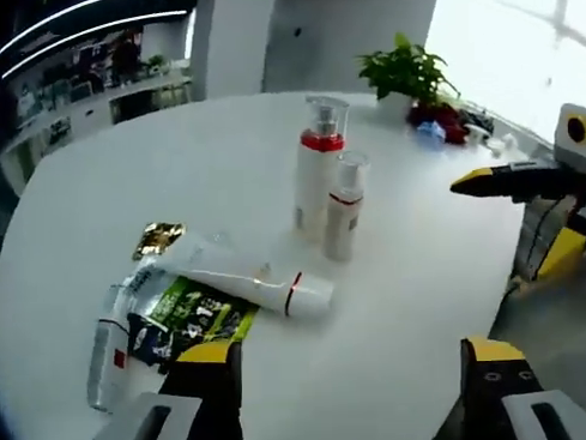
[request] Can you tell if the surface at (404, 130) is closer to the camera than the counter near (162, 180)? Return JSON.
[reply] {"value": false}
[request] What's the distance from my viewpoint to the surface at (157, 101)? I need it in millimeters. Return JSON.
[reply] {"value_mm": 2537}
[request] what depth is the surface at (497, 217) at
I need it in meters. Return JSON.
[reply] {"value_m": 0.403}
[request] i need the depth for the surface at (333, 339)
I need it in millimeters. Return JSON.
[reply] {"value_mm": 209}
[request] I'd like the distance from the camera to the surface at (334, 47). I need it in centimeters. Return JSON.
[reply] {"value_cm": 231.9}
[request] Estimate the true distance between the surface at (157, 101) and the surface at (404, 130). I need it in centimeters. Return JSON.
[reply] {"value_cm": 292.9}
